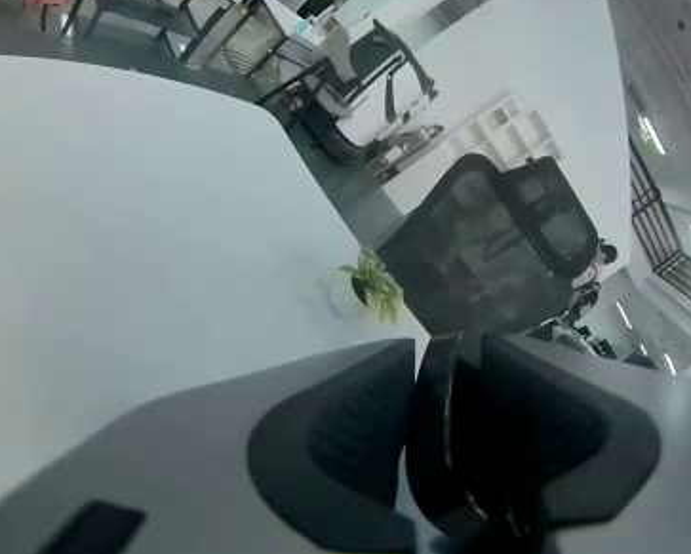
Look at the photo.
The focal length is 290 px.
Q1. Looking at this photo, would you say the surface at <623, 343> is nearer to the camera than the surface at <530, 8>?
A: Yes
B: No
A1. B: No

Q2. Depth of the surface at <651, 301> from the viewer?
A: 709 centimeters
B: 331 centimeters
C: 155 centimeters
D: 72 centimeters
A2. B: 331 centimeters

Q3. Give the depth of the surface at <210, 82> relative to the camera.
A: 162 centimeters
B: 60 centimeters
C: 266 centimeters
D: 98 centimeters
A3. A: 162 centimeters

